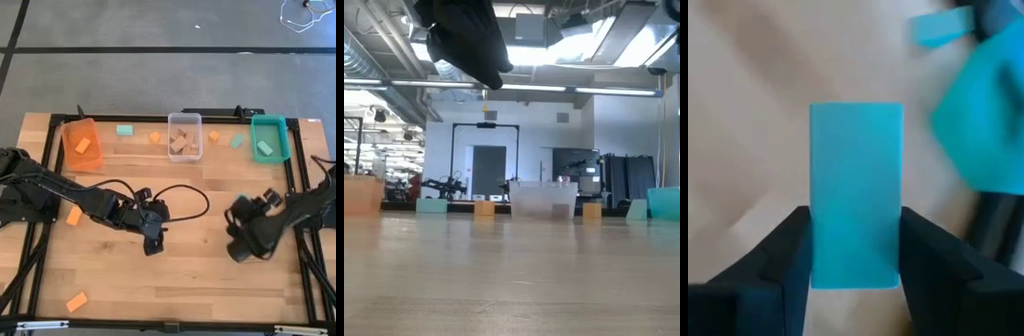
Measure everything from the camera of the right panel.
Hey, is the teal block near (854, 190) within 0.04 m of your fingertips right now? yep
